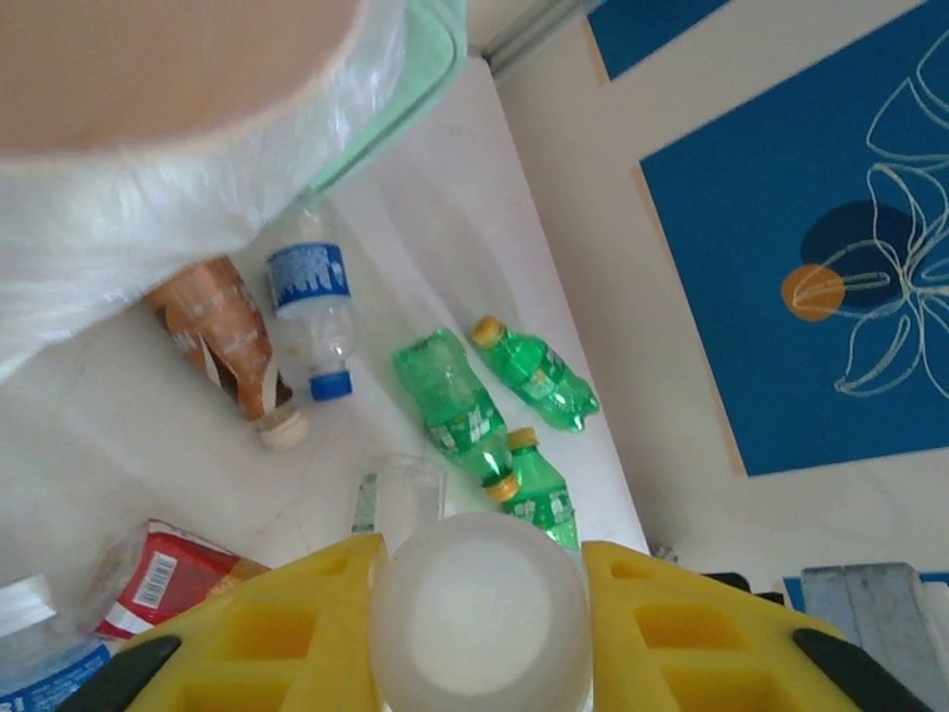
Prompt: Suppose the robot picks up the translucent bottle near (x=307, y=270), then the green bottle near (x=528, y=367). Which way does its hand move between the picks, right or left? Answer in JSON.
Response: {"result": "right"}

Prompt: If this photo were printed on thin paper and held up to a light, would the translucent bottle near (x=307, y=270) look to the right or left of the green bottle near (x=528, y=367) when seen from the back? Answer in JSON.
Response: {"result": "right"}

